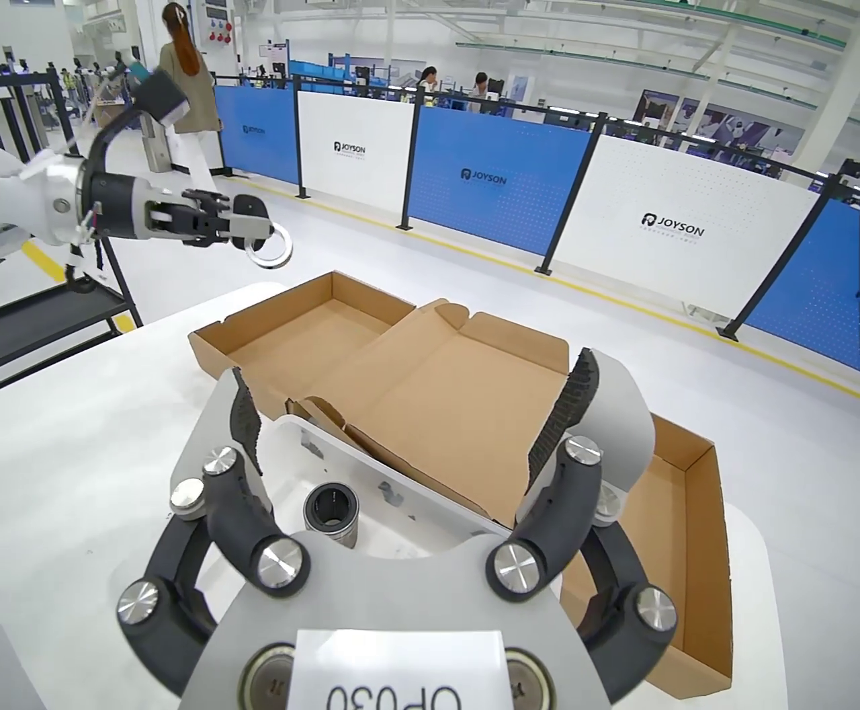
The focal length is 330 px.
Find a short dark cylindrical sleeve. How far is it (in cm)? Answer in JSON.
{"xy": [329, 516], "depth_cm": 32.1}
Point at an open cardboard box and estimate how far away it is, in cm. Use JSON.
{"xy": [416, 398], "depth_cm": 45.8}
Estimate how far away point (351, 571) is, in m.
0.061
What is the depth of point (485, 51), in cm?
372.9
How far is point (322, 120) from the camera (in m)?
3.134
